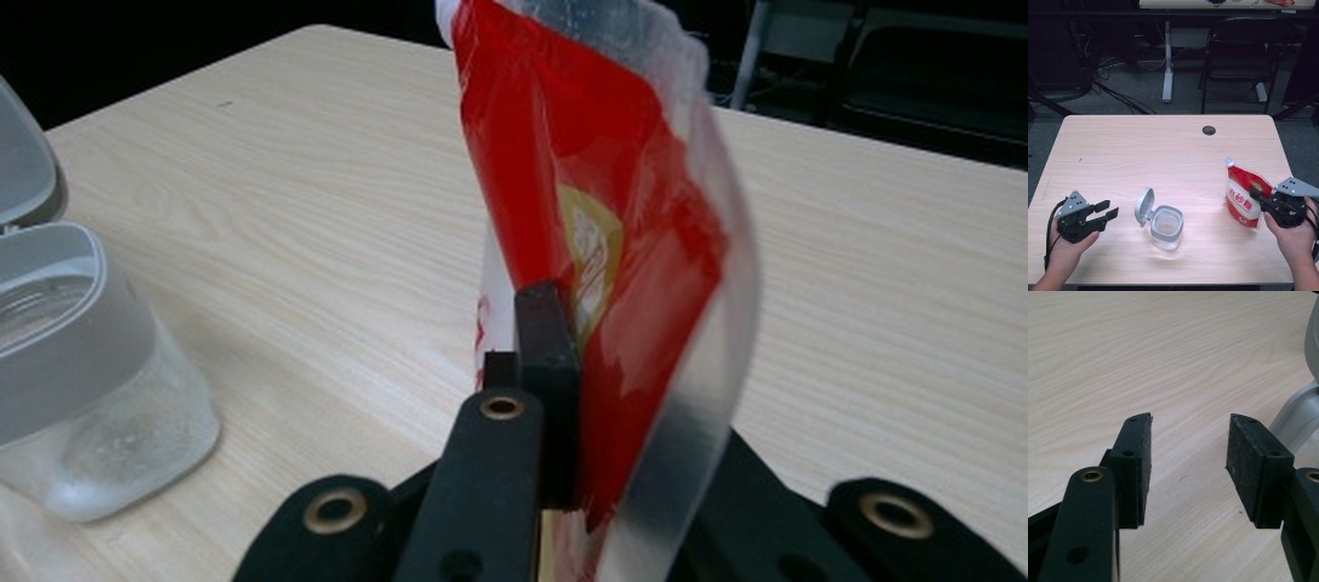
How far is the surface at (x=357, y=335) to the surface at (x=441, y=287)? (in millimetres)
=> 59
Out of the surface at (x=453, y=187) and the surface at (x=357, y=335), which one is the farther away?
=> surface at (x=453, y=187)
From where this photo was taken, how far away is the surface at (x=270, y=450)? (in millimetres)
=> 254
Distance from camera to the surface at (x=838, y=66) minus distance to the surface at (x=223, y=270): what is it? (in millimetres)
=> 644
